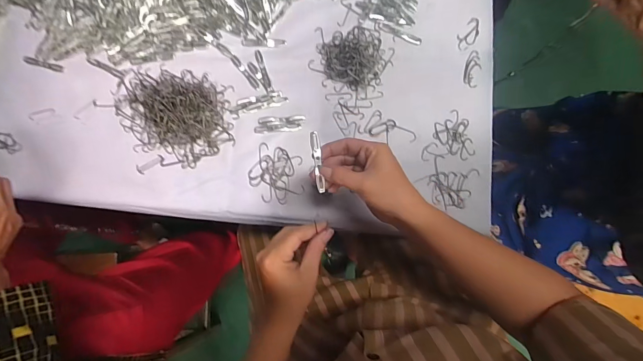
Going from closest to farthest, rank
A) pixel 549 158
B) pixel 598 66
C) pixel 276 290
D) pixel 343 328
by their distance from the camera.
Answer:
pixel 276 290 → pixel 343 328 → pixel 549 158 → pixel 598 66

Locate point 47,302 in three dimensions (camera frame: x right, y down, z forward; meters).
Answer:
(-0.340, 0.152, 0.422)

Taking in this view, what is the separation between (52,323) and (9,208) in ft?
0.49

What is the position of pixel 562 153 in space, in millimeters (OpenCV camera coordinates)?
(416, -47, 586)

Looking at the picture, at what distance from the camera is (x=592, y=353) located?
0.26m

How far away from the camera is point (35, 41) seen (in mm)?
539

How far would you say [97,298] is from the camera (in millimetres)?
571

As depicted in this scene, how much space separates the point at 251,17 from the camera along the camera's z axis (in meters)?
0.54

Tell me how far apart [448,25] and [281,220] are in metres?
0.40

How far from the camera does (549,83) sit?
1239 mm

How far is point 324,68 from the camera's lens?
52.4 centimetres

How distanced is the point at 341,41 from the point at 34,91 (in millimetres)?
483

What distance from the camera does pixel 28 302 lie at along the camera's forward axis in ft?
1.31

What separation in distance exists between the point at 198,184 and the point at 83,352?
0.998ft

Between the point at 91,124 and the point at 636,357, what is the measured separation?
673 millimetres

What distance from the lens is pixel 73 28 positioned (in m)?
0.54

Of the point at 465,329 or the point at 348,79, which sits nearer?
the point at 465,329

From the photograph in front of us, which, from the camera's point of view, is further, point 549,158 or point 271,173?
point 549,158

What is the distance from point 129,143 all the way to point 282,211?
10.03 inches

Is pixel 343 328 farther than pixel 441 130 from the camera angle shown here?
No

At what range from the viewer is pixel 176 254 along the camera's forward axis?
697 millimetres

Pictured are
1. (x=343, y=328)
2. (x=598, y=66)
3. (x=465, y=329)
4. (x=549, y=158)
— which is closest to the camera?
(x=465, y=329)

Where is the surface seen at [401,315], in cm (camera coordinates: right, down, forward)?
(10.1, 17.1, 43.0)
